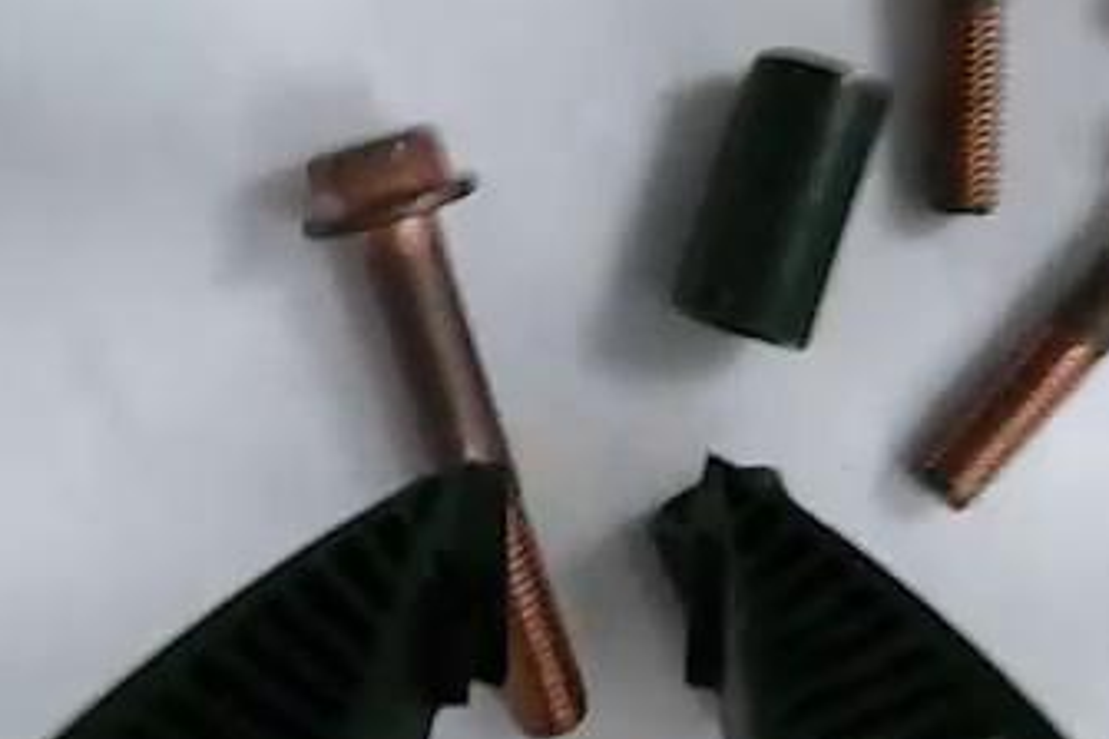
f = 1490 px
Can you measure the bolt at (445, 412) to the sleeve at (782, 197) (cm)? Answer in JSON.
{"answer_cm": 4.7}

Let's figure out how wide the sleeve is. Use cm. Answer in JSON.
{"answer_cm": 1.8}

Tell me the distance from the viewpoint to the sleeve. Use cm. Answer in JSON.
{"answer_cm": 17.8}

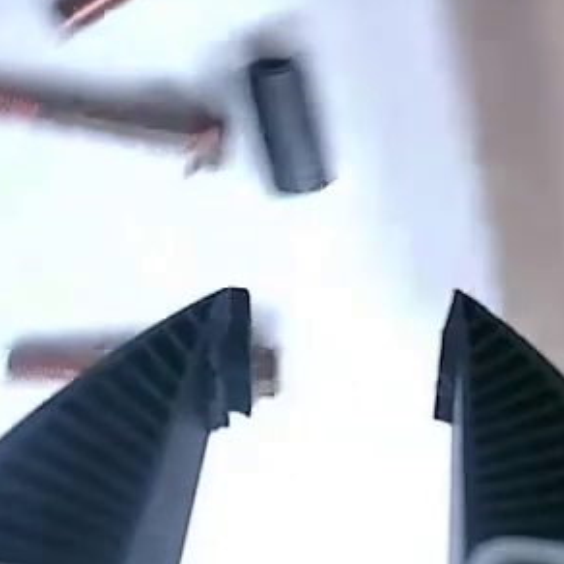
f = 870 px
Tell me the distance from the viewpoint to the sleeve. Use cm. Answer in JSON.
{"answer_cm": 21.5}

